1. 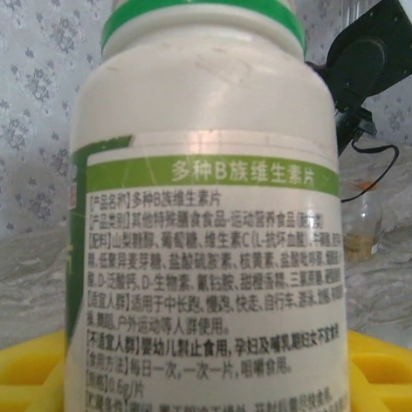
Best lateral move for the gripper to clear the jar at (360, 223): left.
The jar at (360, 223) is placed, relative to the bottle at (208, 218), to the right in this shot.
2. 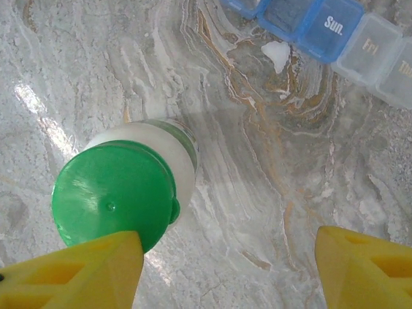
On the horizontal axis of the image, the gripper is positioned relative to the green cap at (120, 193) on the right.
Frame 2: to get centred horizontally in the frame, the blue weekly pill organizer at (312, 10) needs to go left.
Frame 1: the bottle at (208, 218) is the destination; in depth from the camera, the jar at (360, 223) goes closer
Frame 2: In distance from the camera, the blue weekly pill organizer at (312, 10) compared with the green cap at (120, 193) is farther.
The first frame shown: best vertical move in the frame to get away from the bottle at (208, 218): down
